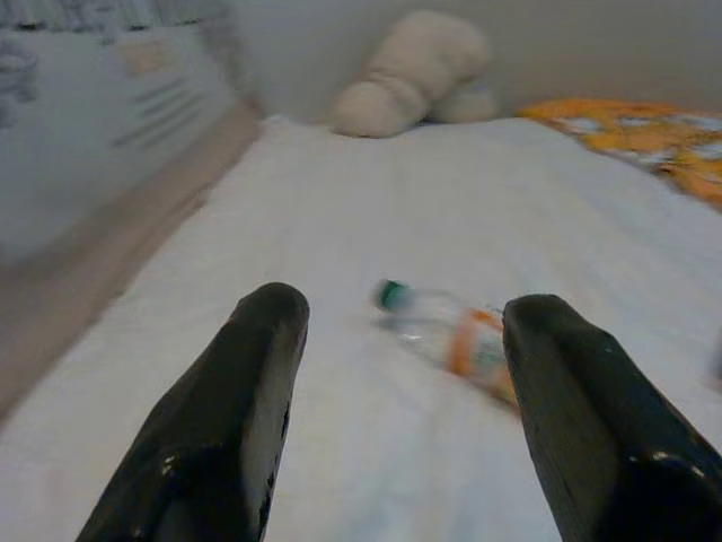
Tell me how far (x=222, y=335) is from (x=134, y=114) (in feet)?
2.230

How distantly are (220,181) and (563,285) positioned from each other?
1.904 ft

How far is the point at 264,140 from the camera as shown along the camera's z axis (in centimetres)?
99.5

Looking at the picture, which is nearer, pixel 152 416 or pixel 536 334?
pixel 152 416

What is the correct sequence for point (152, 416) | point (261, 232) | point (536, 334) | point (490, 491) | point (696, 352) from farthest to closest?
point (261, 232)
point (696, 352)
point (490, 491)
point (536, 334)
point (152, 416)

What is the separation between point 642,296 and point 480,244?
0.189 meters

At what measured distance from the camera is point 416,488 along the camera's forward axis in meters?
0.285

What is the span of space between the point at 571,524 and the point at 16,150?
1.738 feet

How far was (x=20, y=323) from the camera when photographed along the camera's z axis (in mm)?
393

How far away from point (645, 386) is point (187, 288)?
48.8 centimetres

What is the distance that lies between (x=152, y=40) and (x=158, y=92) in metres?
0.090

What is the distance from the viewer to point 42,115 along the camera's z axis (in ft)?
1.531

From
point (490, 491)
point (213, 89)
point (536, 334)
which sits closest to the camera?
point (536, 334)

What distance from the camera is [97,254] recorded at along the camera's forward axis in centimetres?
51.8

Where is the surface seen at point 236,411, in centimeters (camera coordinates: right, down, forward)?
(-1.7, 1.8, 6.1)

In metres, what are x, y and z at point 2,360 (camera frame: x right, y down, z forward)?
(-0.289, 0.069, 0.363)

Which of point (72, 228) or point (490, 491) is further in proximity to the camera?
point (72, 228)

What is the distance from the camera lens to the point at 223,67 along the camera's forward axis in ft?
3.370

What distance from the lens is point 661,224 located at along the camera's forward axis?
0.630 metres

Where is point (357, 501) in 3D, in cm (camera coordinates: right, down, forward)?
(-0.5, 13.8, 27.6)

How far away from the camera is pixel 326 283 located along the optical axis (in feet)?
1.628

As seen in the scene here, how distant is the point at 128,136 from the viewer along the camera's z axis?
24.29 inches
